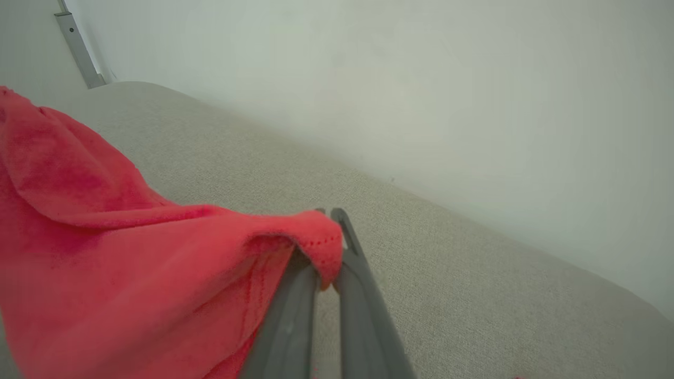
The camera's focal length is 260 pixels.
Prompt: Estimate the camera's range to the spot at (605, 331).
A. 49.2 centimetres B. 16.0 centimetres C. 9.1 centimetres D. 28.0 centimetres
Response: D

Prompt: What's the distance from my viewpoint to the spot at (211, 91)?
A. 146.7 centimetres B. 30.3 centimetres C. 13.8 centimetres D. 66.7 centimetres
Response: D

Prompt: Who's farther from the camera here, the spot at (185, 82) or the spot at (405, 177)?
A. the spot at (405, 177) B. the spot at (185, 82)
Response: B

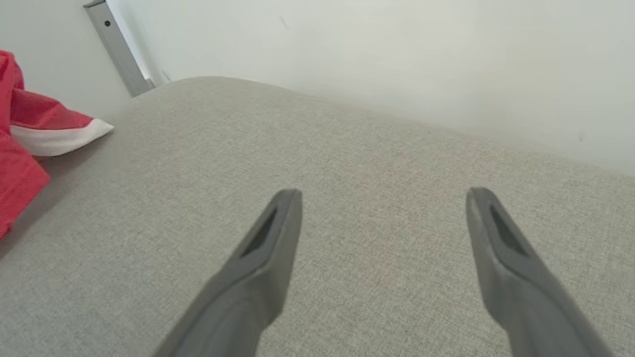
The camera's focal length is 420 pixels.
Prompt: Estimate the camera's range to the spot at (473, 20).
A. 42.1 centimetres B. 66.2 centimetres
Response: A

Prompt: What's the distance from my viewpoint to the spot at (535, 206)?
A. 25.3 centimetres B. 46.8 centimetres
Response: A

Prompt: Who's farther from the camera here, the spot at (160, 263) or the spot at (601, 306)?
A. the spot at (160, 263) B. the spot at (601, 306)
Response: A

